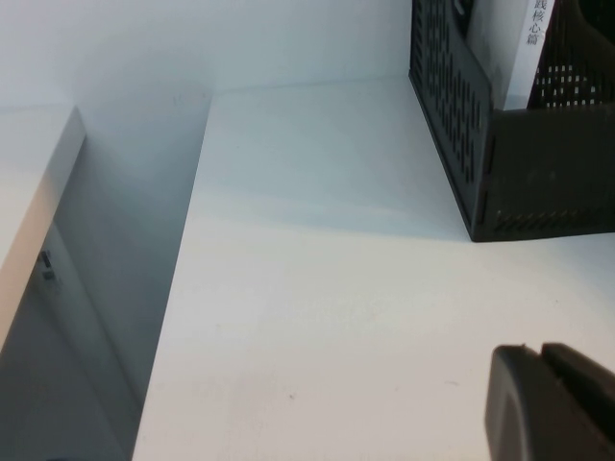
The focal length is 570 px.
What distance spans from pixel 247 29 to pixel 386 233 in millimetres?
270

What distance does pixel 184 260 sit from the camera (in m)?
0.400

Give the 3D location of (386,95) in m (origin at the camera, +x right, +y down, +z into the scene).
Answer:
(0.076, -0.134, 0.560)

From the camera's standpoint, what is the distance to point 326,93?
0.573 m

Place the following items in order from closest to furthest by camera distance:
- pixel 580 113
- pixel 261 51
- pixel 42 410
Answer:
1. pixel 580 113
2. pixel 261 51
3. pixel 42 410

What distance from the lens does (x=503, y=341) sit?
327mm

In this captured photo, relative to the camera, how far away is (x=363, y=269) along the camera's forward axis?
380mm

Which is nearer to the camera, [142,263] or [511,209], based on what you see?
[511,209]

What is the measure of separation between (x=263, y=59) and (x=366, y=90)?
10.6 cm

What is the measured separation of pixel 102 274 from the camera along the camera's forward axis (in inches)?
28.58

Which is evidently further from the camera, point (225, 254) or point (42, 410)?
point (42, 410)

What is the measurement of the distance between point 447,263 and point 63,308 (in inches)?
18.98

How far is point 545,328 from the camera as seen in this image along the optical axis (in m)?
0.332

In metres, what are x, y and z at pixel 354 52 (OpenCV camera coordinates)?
(0.045, -0.179, 0.572)

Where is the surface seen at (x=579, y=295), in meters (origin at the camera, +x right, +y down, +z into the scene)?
(0.163, 0.038, 0.349)

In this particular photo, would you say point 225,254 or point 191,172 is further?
point 191,172

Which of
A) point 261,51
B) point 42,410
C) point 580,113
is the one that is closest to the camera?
point 580,113

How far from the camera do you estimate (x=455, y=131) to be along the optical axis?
1.379 feet

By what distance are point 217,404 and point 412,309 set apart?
5.02 inches

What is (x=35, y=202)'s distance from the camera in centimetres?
48.1

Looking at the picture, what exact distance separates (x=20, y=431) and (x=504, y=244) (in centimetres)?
76.9

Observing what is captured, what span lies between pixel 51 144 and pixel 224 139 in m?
0.164

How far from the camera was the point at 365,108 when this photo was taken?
0.545 metres
